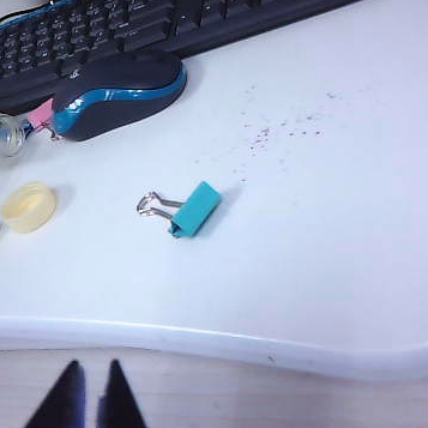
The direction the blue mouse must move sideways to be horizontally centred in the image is right.
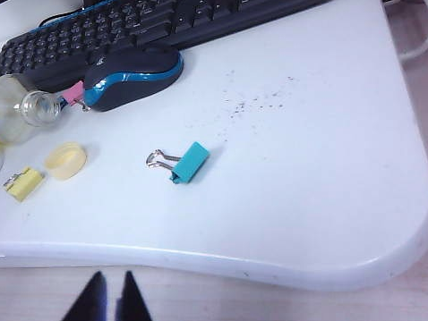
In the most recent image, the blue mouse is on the left.
